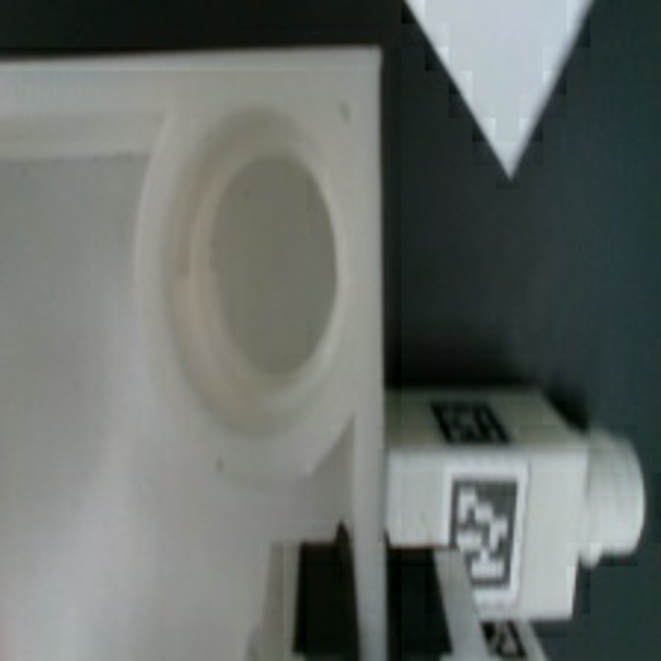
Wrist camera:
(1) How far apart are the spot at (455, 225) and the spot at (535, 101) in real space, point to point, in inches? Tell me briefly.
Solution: approx 1.3 inches
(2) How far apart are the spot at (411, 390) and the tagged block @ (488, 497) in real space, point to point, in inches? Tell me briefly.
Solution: approx 1.3 inches
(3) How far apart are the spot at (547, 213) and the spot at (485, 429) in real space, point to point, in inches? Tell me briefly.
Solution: approx 2.0 inches
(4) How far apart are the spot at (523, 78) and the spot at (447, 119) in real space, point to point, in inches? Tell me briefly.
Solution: approx 1.0 inches
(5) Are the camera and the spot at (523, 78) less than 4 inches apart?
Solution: No.
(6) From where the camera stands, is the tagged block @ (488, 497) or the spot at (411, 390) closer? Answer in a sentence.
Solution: The tagged block @ (488, 497) is closest.
